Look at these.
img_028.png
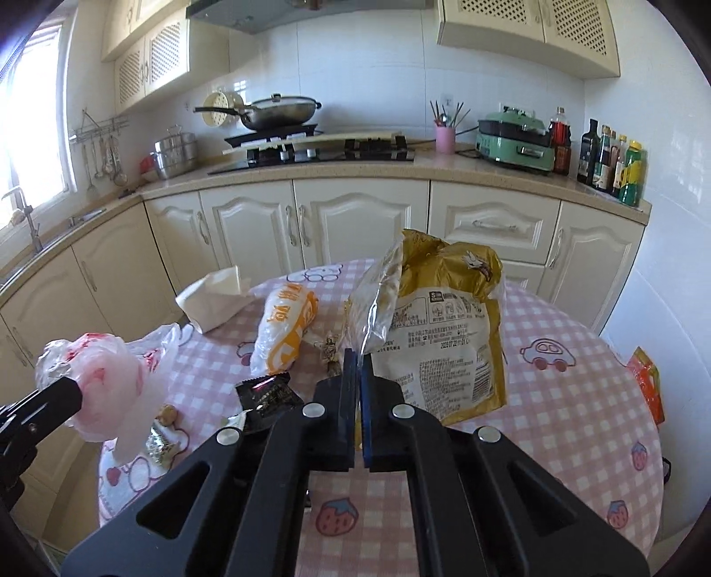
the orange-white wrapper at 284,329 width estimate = 4cm
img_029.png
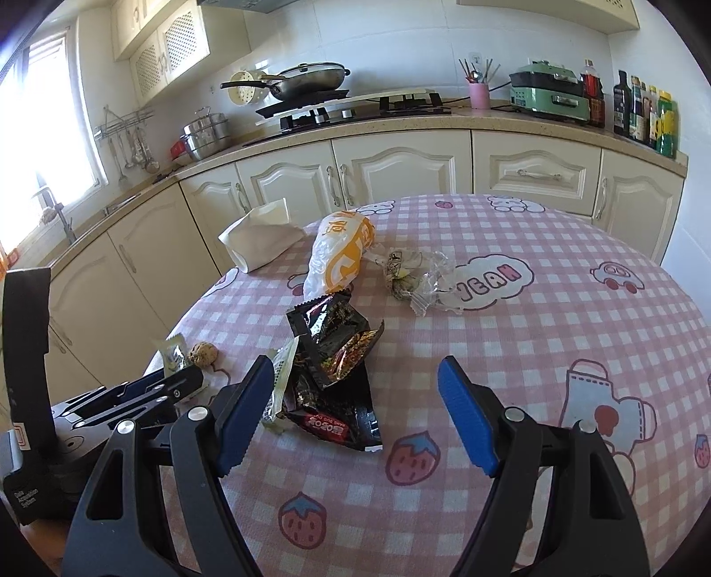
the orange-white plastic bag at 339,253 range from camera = 20cm
